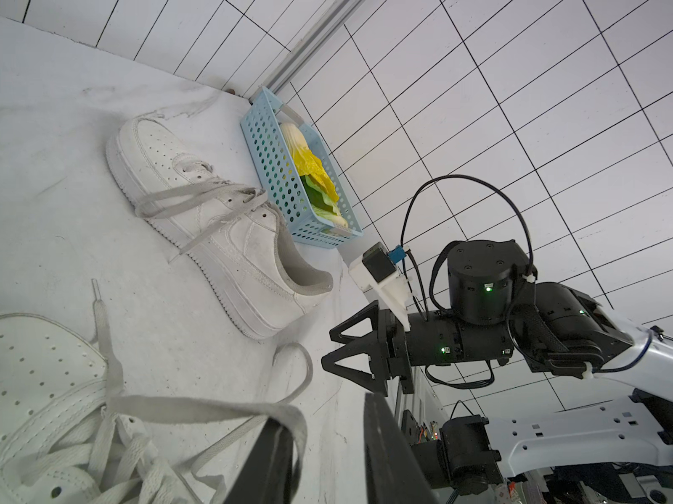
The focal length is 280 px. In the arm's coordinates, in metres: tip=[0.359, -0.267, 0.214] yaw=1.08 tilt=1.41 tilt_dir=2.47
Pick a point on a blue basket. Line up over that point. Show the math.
Blue basket: at (311, 229)
Spot straight below the gripper: (152, 473)
Error right in the image ≈ 0.143 m
Error up in the image ≈ 0.358 m
Image right, in the arm's axes = (cos(yaw), sin(yaw)) = (cos(1.08), sin(1.08)) = (0.471, 0.882)
Image up, in the arm's axes = (-sin(yaw), cos(yaw)) = (-0.882, 0.471)
Move = error right × image right + error up × image up = 0.143 × (0.471, 0.882) + 0.358 × (-0.882, 0.471) = (-0.248, 0.295) m
New position = tip + move = (0.359, -0.267) + (-0.248, 0.295) = (0.111, 0.028) m
Length of the move = √((-0.248)² + 0.295²) = 0.385 m
Lined up before the move (within 0.02 m)? 0.385 ≥ 0.02, so no
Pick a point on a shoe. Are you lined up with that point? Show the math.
Shoe: at (218, 219)
Spot straight below the gripper: (152, 473)
Error right in the image ≈ -0.015 m (measured parallel to the ground, though from here the point appears right of the landing spot)
Error up in the image ≈ 0.198 m
Image right, in the arm's axes = (cos(yaw), sin(yaw)) = (cos(1.08), sin(1.08)) = (0.471, 0.882)
Image up, in the arm's axes = (-sin(yaw), cos(yaw)) = (-0.882, 0.471)
Move = error right × image right + error up × image up = -0.015 × (0.471, 0.882) + 0.198 × (-0.882, 0.471) = (-0.182, 0.080) m
New position = tip + move = (0.359, -0.267) + (-0.182, 0.080) = (0.177, -0.187) m
Length of the move = √((-0.182)² + 0.080²) = 0.199 m
Lined up (within 0.02 m)? 0.199 ≥ 0.02, so no
